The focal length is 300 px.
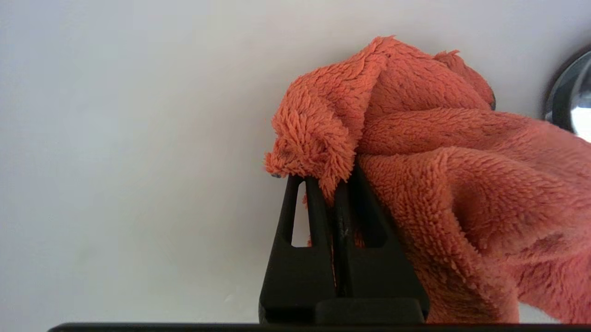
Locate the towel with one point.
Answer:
[438,151]

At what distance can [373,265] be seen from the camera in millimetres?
76

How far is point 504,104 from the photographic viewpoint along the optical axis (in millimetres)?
143

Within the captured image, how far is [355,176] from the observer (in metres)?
0.11
